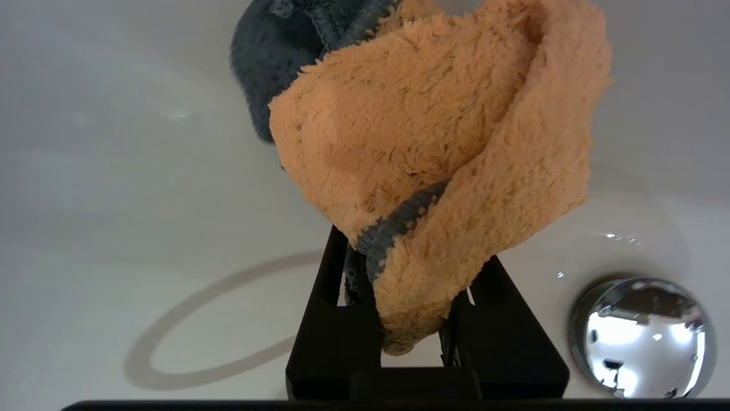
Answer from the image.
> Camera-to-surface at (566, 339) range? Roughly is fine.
8 in
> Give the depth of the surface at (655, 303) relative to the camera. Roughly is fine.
8 in
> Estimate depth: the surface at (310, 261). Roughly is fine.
8 in
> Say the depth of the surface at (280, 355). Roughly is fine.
8 in
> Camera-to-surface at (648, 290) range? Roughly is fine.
8 in
